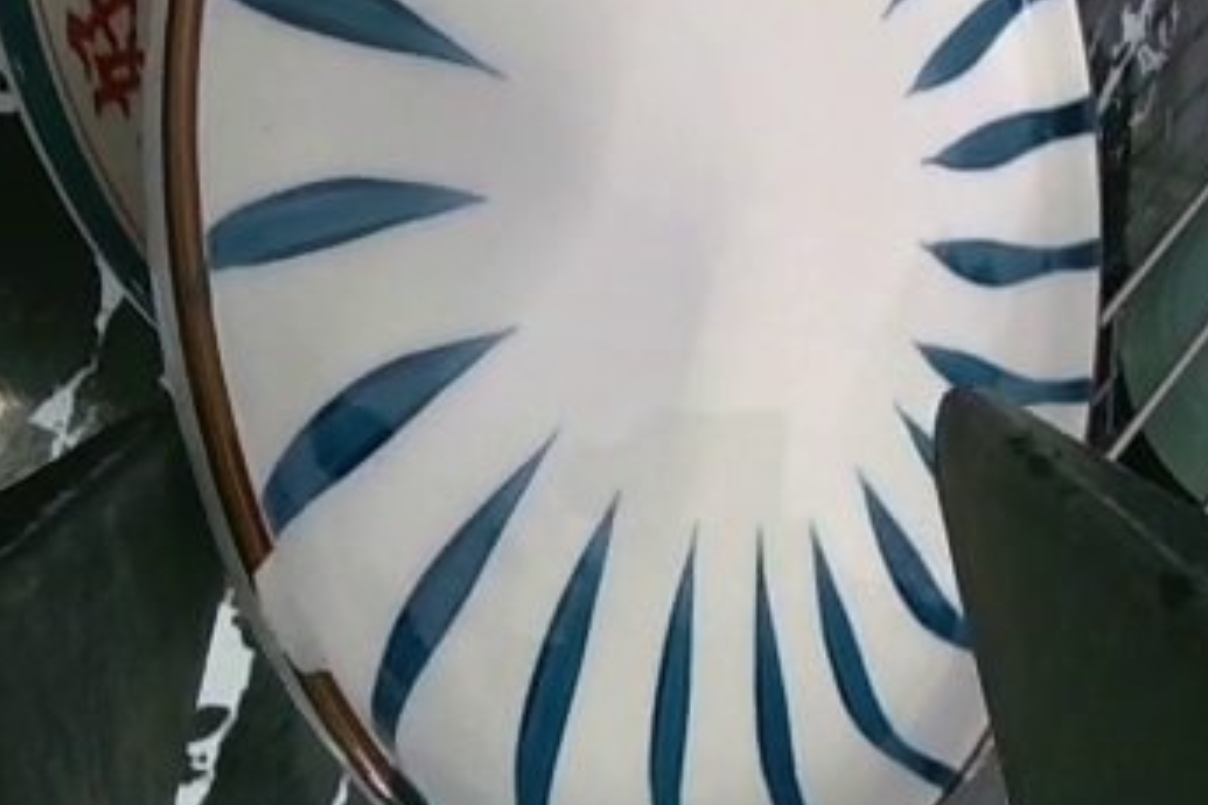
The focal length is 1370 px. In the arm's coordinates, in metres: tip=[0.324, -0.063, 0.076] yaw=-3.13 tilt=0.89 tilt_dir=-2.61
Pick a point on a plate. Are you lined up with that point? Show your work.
Plate: at (625, 124)
Going straight down, the gripper lands at: (465, 354)
Offset right in the image ≈ 0.035 m
Offset up in the image ≈ 0.018 m
Image right, in the arm's axes = (cos(yaw), sin(yaw)) = (cos(-3.13), sin(-3.13)) = (-1.000, -0.012)
Image up, in the arm's axes = (-sin(yaw), cos(yaw)) = (0.012, -1.000)
Move = offset right × image right + offset up × image up = 0.035 × (-1.000, -0.012) + 0.018 × (0.012, -1.000) = (-0.035, -0.018) m
New position = tip + move = (0.324, -0.063) + (-0.035, -0.018) = (0.289, -0.081) m
Distance to move = √((-0.035)² + (-0.018)²) = 0.039 m
Lined up (within 0.02 m)? 0.039 ≥ 0.02, so no
